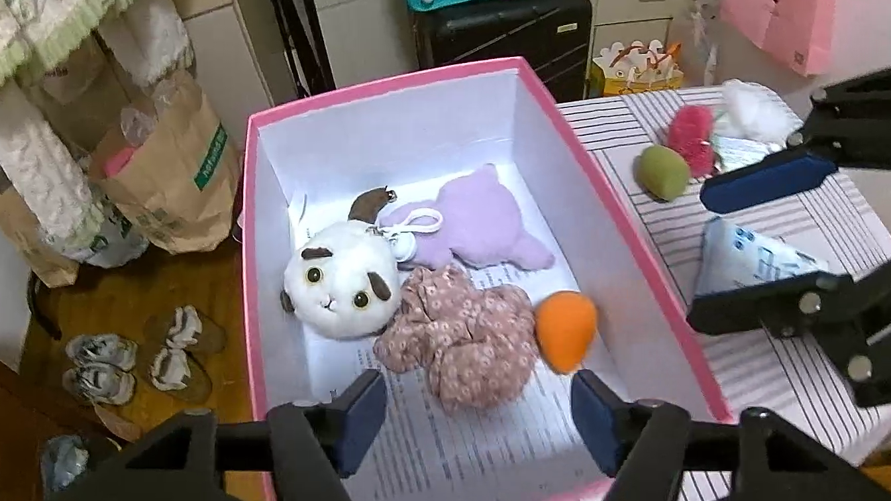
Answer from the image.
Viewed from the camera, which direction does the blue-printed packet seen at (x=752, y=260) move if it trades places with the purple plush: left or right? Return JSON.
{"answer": "left"}

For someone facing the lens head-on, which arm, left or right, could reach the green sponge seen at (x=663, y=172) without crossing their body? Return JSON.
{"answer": "left"}

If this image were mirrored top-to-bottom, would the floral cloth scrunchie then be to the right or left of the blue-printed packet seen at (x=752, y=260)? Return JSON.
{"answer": "left"}

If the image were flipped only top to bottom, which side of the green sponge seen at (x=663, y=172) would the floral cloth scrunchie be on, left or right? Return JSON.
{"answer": "left"}

